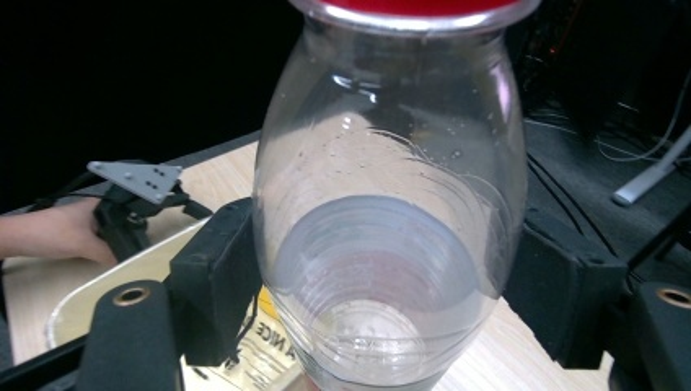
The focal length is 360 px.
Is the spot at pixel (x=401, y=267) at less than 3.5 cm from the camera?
No
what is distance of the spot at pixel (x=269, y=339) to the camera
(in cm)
36.3 cm
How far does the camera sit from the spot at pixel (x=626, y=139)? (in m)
1.827 m
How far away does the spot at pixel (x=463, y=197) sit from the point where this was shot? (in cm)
6.3 cm
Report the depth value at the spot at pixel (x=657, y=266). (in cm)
125.0 cm
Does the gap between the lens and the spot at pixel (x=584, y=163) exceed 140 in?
No
